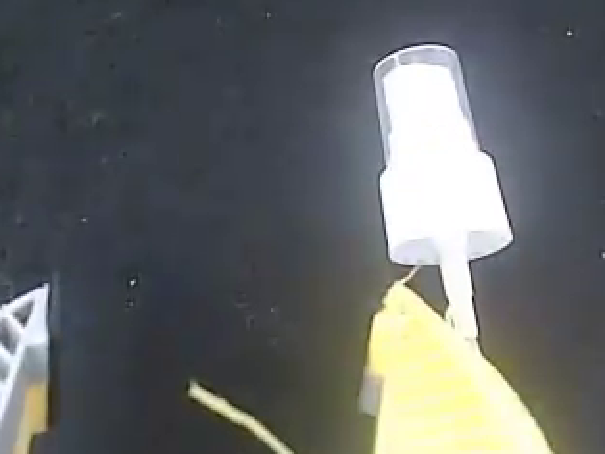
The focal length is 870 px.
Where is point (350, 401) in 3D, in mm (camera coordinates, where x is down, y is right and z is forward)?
(33, 9, 172)

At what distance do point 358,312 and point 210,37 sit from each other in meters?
0.066

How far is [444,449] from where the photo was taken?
106 millimetres

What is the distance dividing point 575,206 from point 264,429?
84mm

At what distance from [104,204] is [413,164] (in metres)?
0.061

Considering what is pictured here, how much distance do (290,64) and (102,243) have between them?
58mm

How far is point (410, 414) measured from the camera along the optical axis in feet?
0.371

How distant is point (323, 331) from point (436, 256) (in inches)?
1.02

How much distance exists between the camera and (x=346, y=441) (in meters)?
0.169

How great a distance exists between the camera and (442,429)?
10.9 cm

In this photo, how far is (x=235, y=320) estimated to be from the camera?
0.558ft

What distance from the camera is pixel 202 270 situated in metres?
0.171

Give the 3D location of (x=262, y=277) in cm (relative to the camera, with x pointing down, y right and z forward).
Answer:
(1.0, -0.8, 17.4)

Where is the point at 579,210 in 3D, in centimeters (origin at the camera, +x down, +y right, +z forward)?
(-0.4, 5.8, 19.8)

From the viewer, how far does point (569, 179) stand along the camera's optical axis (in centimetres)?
20.0

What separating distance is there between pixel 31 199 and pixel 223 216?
0.038m

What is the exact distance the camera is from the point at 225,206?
0.578 ft

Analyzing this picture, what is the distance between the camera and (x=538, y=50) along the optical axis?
0.209 m
